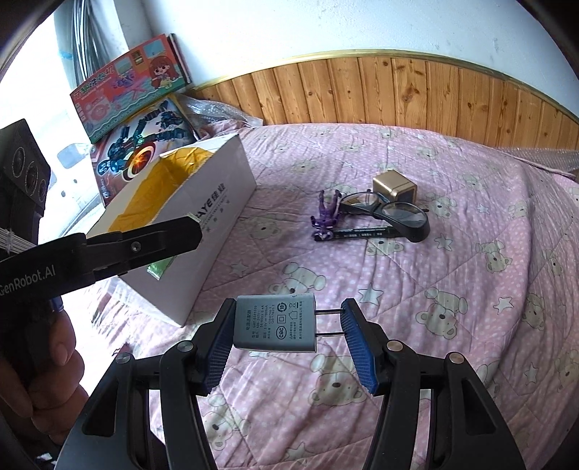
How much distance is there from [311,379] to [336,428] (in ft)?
0.19

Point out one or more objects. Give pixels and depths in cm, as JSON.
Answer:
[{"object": "quilt", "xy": [452, 275], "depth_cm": 21.7}, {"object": "gold cube", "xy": [394, 185], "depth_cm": 27.6}, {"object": "black pen", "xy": [362, 233], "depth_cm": 28.3}, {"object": "grey charger", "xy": [276, 323], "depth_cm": 10.2}]

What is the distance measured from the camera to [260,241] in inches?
12.87

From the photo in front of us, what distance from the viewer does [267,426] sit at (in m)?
0.16

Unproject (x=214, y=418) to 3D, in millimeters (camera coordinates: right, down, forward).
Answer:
(-77, 177, 172)

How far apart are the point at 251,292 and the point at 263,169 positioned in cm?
30.7

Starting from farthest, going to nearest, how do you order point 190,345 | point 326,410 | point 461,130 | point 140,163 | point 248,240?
point 140,163, point 461,130, point 248,240, point 326,410, point 190,345

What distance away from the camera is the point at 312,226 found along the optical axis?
32.2cm

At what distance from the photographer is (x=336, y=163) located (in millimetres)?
426

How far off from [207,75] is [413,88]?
715 millimetres

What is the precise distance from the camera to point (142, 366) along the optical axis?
0.203ft

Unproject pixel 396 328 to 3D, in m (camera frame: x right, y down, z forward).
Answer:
(0.108, 0.083, 0.199)

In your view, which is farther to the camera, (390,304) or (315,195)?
(315,195)

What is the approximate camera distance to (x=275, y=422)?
16.3cm

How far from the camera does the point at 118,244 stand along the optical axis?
8.5 centimetres

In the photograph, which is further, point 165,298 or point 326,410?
point 165,298

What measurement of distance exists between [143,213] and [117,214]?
0.07 metres

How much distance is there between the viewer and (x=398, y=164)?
0.39 meters
